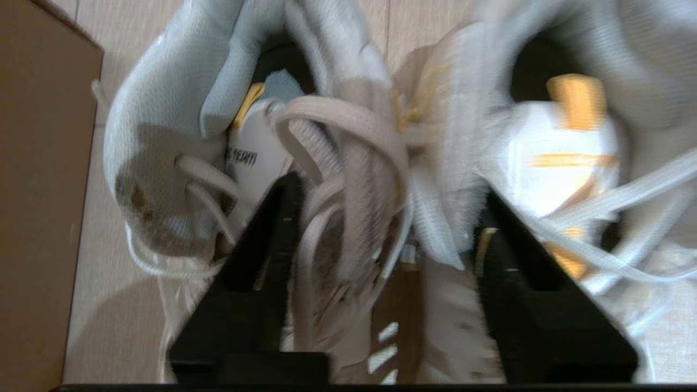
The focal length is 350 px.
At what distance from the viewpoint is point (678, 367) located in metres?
0.211

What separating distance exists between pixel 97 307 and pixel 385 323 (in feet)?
0.616

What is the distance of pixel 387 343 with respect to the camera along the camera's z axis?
0.219 meters

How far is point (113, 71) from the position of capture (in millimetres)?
240

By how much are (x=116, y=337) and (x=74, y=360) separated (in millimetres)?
31

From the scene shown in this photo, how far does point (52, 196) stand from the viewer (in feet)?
0.712

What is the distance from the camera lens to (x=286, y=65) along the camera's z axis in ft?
0.486

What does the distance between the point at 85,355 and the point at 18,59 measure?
0.595ft

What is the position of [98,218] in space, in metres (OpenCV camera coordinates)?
(-0.169, 0.016, 0.232)

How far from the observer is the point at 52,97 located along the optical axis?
0.688 ft

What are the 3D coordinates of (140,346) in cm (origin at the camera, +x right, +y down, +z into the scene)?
(-13.6, 9.8, 22.3)

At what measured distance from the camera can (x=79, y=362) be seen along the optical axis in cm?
22.4

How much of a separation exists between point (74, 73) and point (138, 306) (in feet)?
0.511

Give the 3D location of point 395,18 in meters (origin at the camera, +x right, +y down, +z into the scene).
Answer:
(0.029, -0.116, 0.232)

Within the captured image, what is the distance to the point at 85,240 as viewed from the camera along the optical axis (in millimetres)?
232

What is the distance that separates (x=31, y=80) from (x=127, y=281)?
130 mm

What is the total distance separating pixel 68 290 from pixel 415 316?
0.755ft

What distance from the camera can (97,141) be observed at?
0.779 feet
